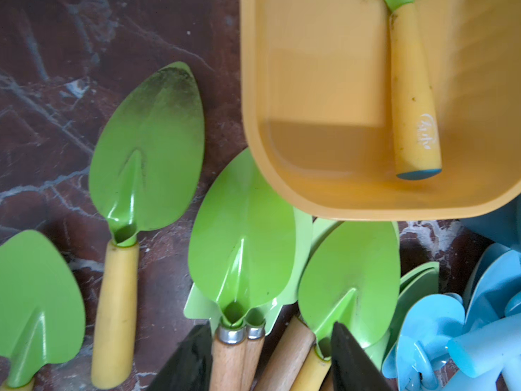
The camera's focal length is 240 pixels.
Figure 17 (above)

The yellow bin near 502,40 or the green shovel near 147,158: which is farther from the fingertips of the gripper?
The yellow bin
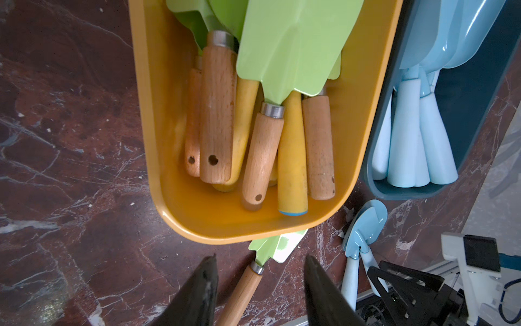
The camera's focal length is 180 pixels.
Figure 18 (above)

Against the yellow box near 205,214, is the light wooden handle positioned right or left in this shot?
Right
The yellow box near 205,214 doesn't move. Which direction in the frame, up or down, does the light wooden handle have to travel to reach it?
Down
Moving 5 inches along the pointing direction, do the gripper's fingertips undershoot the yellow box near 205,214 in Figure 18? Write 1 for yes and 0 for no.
0
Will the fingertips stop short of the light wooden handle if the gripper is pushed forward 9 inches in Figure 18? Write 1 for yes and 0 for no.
0
